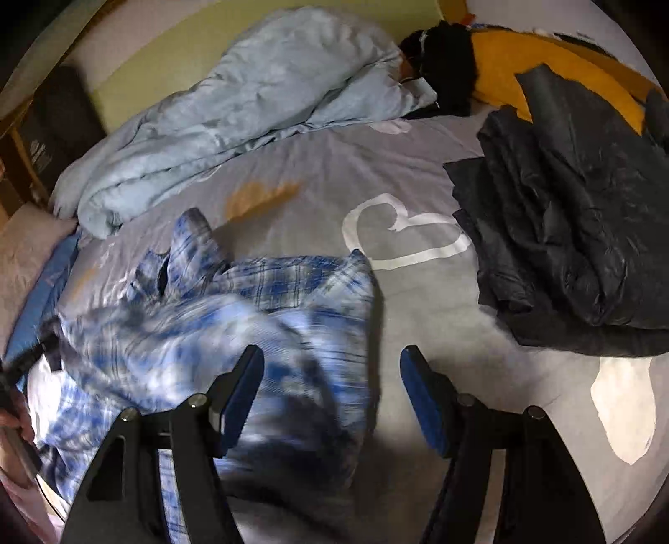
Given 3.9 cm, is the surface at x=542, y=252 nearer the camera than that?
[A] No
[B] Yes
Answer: [A]
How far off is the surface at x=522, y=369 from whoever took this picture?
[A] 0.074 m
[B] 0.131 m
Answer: [B]
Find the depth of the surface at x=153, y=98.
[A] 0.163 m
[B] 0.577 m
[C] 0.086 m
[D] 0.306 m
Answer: [B]
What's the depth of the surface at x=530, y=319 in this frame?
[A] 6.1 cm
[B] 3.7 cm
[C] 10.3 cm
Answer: [C]
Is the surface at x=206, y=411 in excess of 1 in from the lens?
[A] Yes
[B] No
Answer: [A]
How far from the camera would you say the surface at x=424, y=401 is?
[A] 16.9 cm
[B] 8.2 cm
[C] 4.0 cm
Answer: [B]
